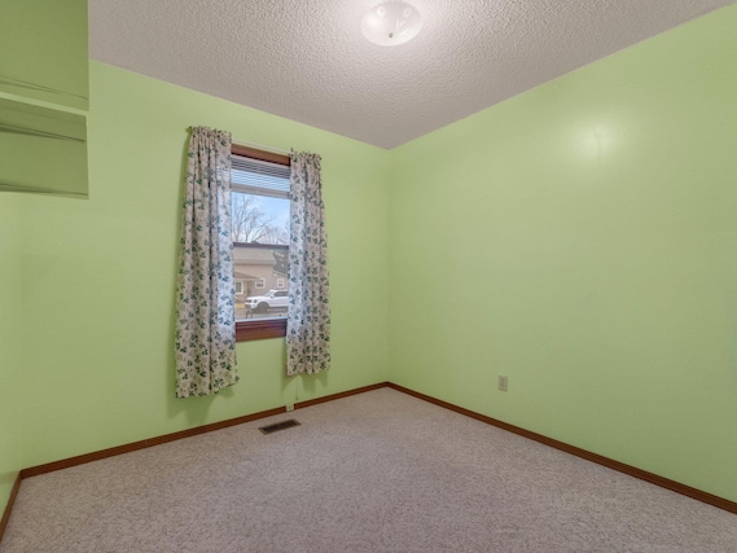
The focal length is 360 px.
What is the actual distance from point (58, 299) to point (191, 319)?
0.76m

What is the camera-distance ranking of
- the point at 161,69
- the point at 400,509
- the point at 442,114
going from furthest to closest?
1. the point at 442,114
2. the point at 161,69
3. the point at 400,509

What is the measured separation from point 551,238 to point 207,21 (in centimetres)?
254

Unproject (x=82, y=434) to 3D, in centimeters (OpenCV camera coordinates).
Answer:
(-181, 100, 219)

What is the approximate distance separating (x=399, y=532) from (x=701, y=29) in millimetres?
3029

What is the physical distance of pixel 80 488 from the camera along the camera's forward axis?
1941mm

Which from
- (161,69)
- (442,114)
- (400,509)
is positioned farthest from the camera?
(442,114)

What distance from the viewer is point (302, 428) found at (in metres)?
2.80

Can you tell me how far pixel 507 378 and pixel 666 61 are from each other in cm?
223

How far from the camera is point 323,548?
5.21ft

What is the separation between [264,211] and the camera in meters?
3.11

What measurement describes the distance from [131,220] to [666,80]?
3387 mm

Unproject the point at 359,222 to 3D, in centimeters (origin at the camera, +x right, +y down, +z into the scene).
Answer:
(-10, -55, 364)

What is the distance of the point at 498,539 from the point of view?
5.49ft

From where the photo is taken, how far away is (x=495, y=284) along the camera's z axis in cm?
291

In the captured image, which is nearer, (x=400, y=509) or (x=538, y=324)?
(x=400, y=509)

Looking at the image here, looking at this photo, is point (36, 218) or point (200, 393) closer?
point (36, 218)

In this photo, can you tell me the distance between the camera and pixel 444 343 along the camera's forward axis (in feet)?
10.8

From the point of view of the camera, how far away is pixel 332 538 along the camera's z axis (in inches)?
65.0

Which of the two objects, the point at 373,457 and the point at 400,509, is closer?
the point at 400,509

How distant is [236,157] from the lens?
284 cm

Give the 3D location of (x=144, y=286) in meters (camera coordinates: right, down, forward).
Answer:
(-1.56, 0.07, 2.42)

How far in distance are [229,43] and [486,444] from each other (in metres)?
3.11
